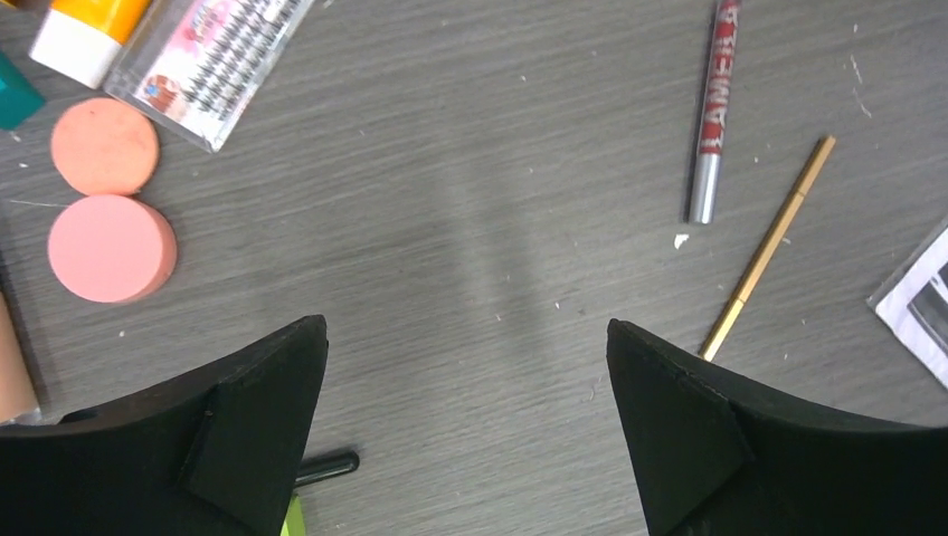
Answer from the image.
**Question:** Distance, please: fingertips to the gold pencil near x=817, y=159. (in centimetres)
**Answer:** About 26.1 cm

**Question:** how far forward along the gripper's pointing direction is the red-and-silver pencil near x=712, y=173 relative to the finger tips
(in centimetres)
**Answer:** About 13.4 cm

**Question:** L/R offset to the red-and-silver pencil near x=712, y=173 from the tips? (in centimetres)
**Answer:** Right 13.7 cm

